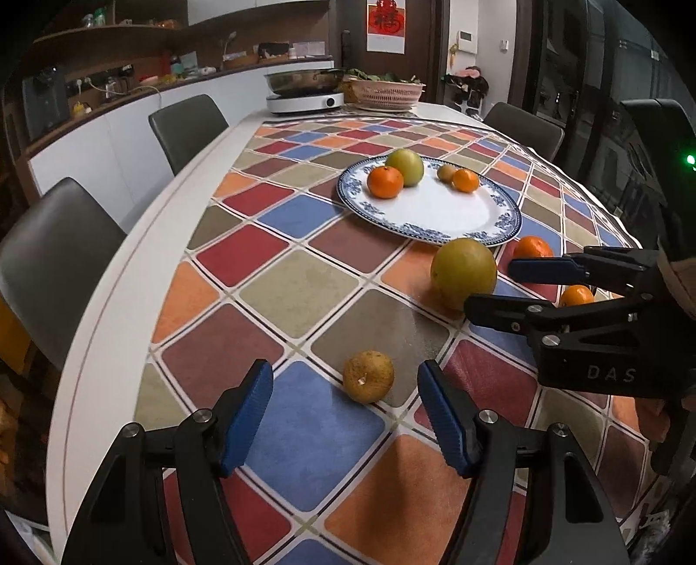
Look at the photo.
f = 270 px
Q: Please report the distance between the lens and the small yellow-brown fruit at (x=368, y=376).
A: 0.127 meters.
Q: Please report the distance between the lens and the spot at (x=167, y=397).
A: 0.135 meters.
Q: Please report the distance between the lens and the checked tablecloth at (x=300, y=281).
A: 0.201 meters.
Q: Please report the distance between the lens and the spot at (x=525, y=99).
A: 1.192 meters.
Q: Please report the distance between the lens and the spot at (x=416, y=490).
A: 0.106 meters.
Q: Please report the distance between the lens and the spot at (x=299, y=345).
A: 0.164 meters.
